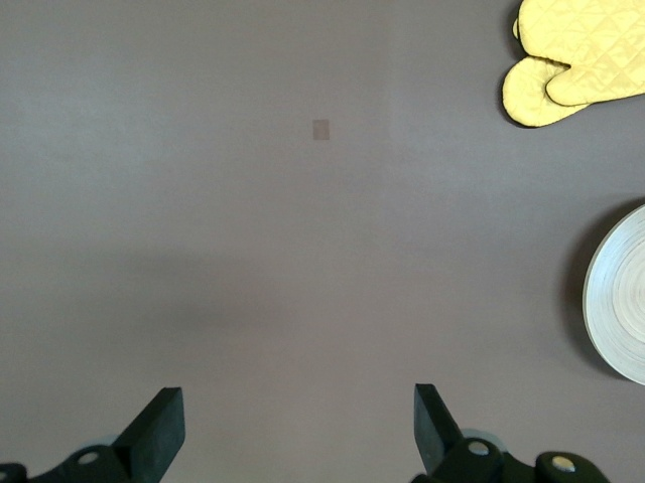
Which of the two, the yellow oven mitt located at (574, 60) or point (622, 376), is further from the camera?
point (622, 376)

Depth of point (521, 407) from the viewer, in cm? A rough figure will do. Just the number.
63

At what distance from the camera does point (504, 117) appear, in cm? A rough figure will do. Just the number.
57

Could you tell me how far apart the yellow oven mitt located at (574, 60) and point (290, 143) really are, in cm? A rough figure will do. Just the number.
41

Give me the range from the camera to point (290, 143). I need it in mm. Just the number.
571

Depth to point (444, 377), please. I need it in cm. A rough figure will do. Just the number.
62

